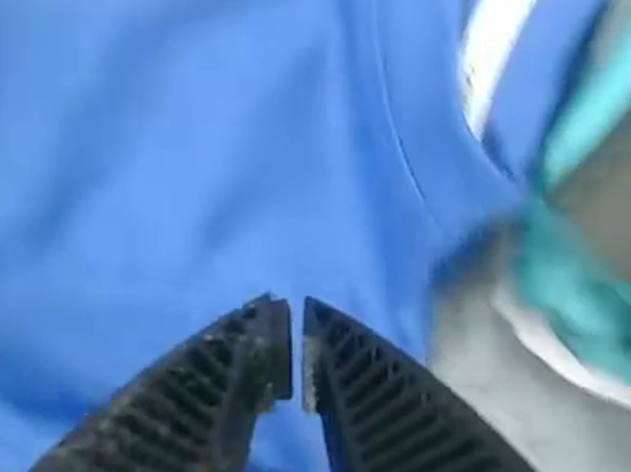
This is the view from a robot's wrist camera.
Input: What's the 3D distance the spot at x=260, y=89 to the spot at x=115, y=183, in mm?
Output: Just about 47 millimeters.
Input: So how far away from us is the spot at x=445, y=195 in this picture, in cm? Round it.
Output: It's roughly 21 centimeters from the lens.
